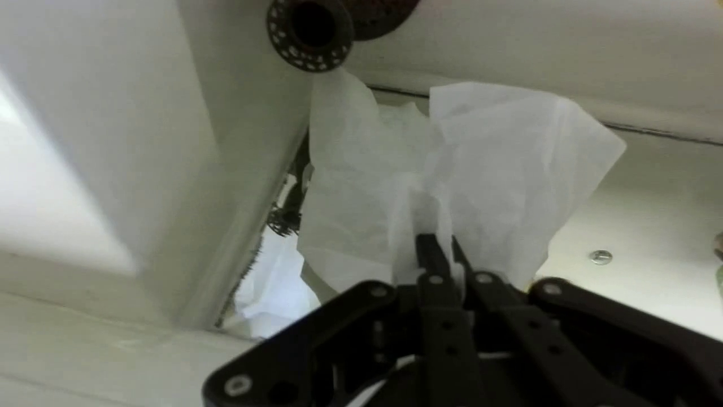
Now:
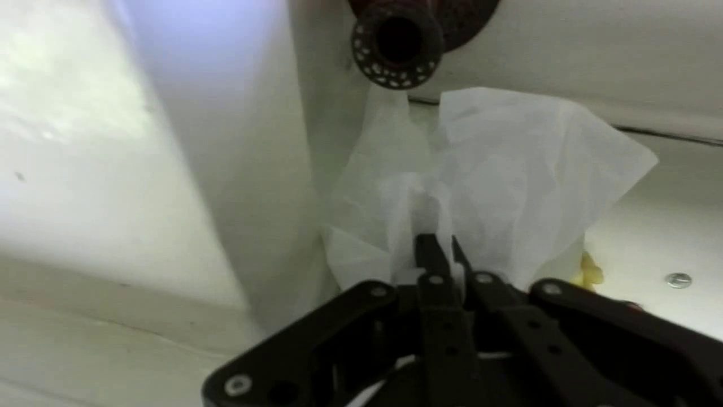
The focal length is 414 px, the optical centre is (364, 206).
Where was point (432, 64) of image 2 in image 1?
[345, 49]
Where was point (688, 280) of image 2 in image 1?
[609, 257]
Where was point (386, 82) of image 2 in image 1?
[303, 65]
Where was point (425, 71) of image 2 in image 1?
[338, 55]
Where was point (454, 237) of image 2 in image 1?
moved
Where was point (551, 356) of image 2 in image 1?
on the gripper
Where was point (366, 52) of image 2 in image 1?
[282, 35]
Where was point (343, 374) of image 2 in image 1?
on the gripper
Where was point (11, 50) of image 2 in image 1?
out of view
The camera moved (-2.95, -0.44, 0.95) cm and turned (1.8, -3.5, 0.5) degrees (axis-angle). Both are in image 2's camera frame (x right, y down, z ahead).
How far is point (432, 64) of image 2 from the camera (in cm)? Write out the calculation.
Match in image 1: (345, 49)
Lens distortion: small
Corrected for the turn = (345, 49) rotated by (-1.8, 3.5, -0.5) degrees = (369, 64)
Disparity in x = 369 - 432 = -63 px
Pixels from centre = 369 - 364 = 5 px
Depth = (focal length * move right - pixels from centre * move ahead) / disparity = (414 * (-2.95) - 5 * 0.95) / (-63) = (-1221.3 - 4.75) / (-63) = -1226.05 / (-63) = 19.5 cm
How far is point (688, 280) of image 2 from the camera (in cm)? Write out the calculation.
Match in image 1: (609, 257)
Lens distortion: small
Corrected for the turn = (609, 257) rotated by (-1.8, 3.5, -0.5) degrees = (646, 270)
Disparity in x = 646 - 688 = -42 px
Pixels from centre = 646 - 364 = 282 px
Depth = (focal length * move right - pixels from centre * move ahead) / disparity = (414 * (-2.95) - 282 * 0.95) / (-42) = (-1221.3 - 267.9) / (-42) = -1489.2 / (-42) = 35.5 cm
